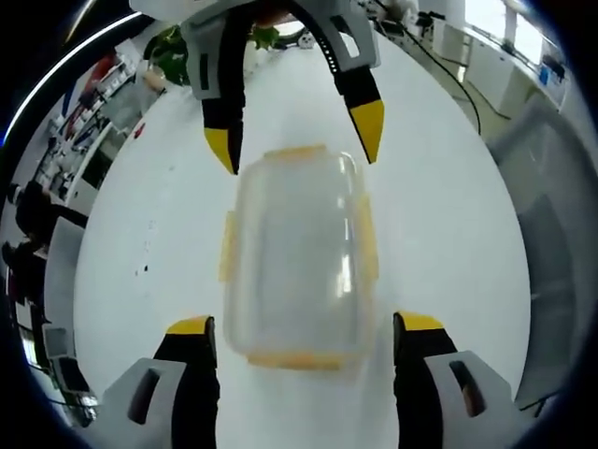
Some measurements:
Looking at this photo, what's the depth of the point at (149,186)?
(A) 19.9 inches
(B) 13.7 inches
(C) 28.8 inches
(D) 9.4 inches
(B) 13.7 inches
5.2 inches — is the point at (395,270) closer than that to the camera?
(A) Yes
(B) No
(B) No
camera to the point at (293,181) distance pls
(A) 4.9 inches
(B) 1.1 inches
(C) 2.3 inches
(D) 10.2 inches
(D) 10.2 inches
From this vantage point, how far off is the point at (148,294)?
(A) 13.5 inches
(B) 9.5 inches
(B) 9.5 inches
